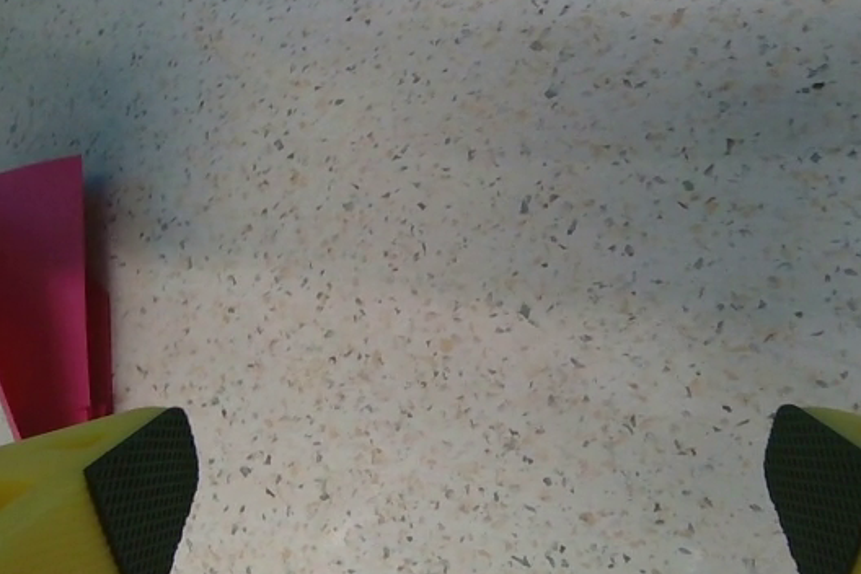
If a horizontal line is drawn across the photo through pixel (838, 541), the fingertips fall above it.
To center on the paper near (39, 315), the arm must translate left.
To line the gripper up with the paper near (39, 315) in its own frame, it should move 16.8 cm left and 7.4 cm down.
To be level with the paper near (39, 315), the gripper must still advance 13.0 cm.
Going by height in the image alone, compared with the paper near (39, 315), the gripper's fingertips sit lower.
